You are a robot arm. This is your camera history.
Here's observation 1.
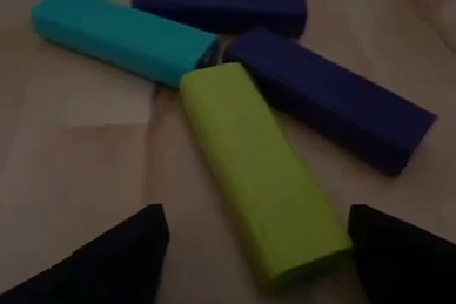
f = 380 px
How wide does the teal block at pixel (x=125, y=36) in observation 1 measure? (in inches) 0.9 in
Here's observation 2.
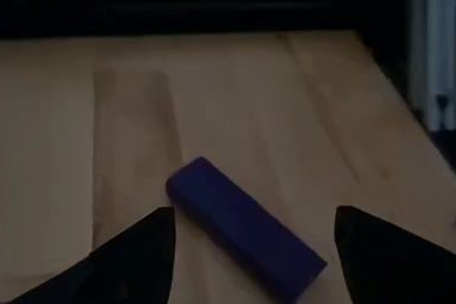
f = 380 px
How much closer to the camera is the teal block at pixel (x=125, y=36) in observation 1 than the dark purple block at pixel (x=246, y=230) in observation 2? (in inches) 1.0 in
